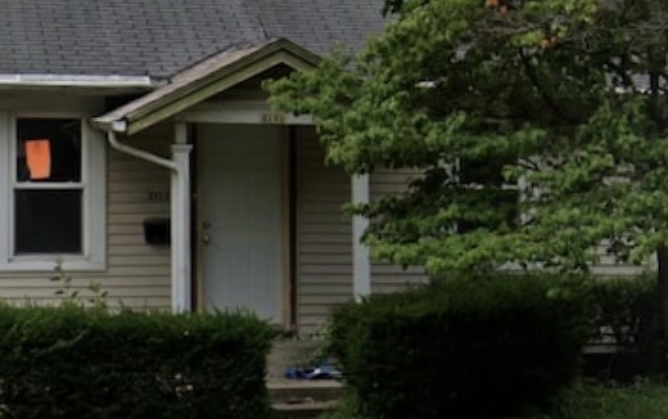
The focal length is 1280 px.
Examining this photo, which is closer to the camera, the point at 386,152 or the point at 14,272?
the point at 386,152

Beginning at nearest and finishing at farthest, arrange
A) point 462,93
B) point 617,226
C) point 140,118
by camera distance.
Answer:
1. point 617,226
2. point 462,93
3. point 140,118

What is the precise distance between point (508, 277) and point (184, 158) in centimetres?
300

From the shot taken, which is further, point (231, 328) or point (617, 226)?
point (231, 328)

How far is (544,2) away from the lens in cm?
764

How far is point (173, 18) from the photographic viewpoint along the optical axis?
1294cm

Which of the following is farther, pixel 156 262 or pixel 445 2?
pixel 156 262

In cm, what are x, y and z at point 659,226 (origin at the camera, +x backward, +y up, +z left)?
(-737, -10, -184)

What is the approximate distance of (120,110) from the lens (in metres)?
10.9

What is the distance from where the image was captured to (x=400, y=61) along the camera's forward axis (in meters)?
8.19

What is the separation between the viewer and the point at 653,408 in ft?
36.4

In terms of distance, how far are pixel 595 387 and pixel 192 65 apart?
15.8ft

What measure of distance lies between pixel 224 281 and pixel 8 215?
6.99 feet

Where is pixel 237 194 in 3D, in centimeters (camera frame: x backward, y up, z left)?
(-1227, 15, 93)

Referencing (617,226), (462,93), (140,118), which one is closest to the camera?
(617,226)

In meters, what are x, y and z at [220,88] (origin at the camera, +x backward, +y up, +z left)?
(-10.86, 1.03, 0.97)

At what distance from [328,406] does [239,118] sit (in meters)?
2.58

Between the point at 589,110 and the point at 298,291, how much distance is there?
4.64m

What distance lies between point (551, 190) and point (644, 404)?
4156mm

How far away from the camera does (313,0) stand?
548 inches

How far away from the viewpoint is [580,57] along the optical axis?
27.4 ft

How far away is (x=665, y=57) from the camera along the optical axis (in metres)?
8.27

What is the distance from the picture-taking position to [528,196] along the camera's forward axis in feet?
26.8
